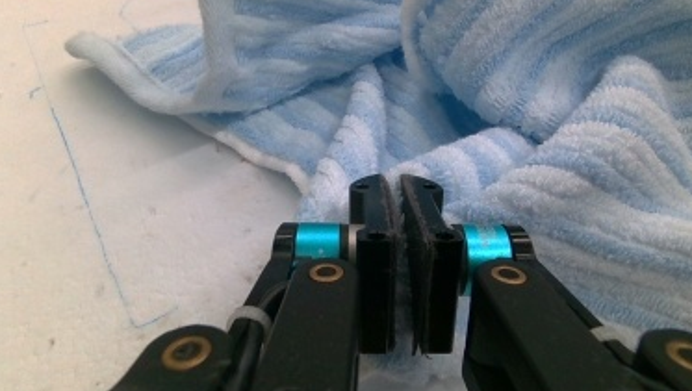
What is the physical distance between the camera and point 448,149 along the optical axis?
0.147m

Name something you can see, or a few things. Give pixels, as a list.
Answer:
- towel [561,108]

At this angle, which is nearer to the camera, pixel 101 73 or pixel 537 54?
pixel 537 54

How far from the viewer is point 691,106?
0.123 m

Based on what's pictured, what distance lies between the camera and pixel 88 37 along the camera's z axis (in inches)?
7.67

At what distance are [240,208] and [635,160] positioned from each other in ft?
0.424

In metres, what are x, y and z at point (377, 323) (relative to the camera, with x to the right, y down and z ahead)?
(0.007, 0.026, 0.083)

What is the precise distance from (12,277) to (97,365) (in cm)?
4.8

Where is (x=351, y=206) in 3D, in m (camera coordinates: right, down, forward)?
(0.002, 0.003, 0.107)

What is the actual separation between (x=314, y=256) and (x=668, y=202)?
9.2 centimetres

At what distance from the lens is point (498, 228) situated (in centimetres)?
8.7

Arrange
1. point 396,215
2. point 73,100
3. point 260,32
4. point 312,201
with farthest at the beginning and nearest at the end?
point 73,100
point 260,32
point 312,201
point 396,215

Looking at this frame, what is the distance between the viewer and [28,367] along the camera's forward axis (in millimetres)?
119

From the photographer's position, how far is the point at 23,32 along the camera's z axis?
0.231 m

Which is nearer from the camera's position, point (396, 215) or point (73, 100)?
point (396, 215)

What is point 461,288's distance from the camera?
83mm

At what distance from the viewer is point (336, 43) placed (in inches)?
7.15

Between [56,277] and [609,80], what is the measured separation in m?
0.194
